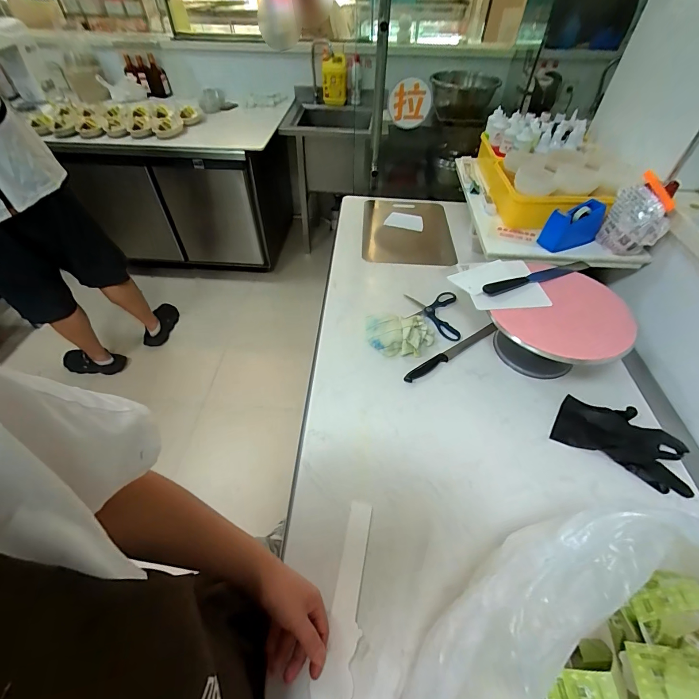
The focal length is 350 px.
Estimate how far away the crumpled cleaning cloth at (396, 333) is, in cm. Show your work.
Edges: (366, 336), (434, 335)
True size ~ 16.8 cm
Size in the image = sqrt((434 - 366)**2 + (336 - 335)**2) = 68 px
Distance from the camera = focal length * true size / size in the image = 350 * 16.8 / 68 = 86.5 cm
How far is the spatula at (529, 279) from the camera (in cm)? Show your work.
Edges: (483, 292), (585, 263)
True size ~ 24.6 cm
Size in the image = sqrt((585 - 483)**2 + (292 - 263)**2) = 106 px
Distance from the camera = focal length * true size / size in the image = 350 * 24.6 / 106 = 81.2 cm
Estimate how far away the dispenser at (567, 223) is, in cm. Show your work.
Edges: (537, 237), (604, 216)
True size ~ 17.4 cm
Size in the image = sqrt((604 - 537)**2 + (237 - 216)**2) = 70 px
Distance from the camera = focal length * true size / size in the image = 350 * 17.4 / 70 = 87.0 cm
